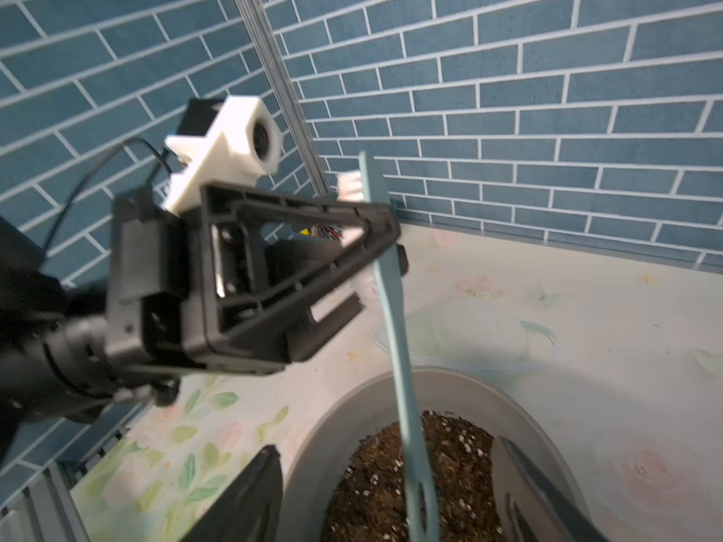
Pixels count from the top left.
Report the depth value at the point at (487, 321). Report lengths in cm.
Roughly 47.6 cm.
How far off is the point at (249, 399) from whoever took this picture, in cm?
Roughly 49.9 cm.
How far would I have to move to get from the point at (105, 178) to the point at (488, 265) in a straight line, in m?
Roughly 0.670 m.
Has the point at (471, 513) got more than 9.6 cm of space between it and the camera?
Yes.
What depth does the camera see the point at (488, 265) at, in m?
Roughly 0.563 m.
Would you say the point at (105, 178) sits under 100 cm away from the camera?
Yes.
